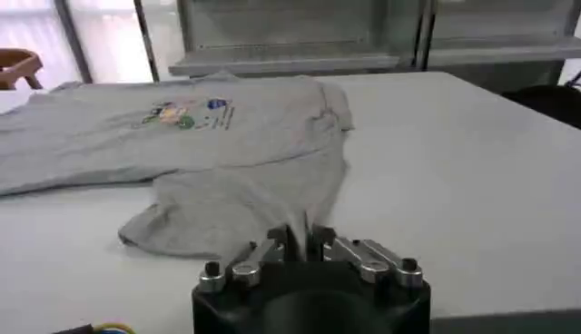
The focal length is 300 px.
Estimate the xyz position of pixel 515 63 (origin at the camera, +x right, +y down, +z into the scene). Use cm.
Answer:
(112.9, -55.4, 151.7)

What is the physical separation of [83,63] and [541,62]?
98.63 inches

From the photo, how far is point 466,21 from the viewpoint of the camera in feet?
4.742

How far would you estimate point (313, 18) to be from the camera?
143.2 centimetres

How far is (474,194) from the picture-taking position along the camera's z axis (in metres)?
0.256

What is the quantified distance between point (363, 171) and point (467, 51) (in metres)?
1.209

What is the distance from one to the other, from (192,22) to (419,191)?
150.1 cm

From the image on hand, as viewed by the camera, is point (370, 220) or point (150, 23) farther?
point (150, 23)

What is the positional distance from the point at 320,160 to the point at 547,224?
19.2cm

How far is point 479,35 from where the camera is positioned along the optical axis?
146.3 cm

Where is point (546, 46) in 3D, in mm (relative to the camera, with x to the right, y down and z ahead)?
(1030, -513, 1215)

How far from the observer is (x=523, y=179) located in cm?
27.2

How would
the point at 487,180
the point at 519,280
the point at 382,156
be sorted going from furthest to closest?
the point at 382,156 → the point at 487,180 → the point at 519,280

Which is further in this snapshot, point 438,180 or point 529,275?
point 438,180

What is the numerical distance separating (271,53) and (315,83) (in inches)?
29.26

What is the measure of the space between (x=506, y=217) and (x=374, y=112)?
0.780ft

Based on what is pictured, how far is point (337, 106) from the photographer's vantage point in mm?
444

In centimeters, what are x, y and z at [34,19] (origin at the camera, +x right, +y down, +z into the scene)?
(-143.9, -84.7, 165.1)

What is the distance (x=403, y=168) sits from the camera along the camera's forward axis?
29.6 cm

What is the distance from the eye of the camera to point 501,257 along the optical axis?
0.644 feet

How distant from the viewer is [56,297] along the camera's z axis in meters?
0.181

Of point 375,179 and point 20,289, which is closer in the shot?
point 20,289

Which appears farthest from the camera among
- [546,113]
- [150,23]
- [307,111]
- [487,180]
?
[546,113]
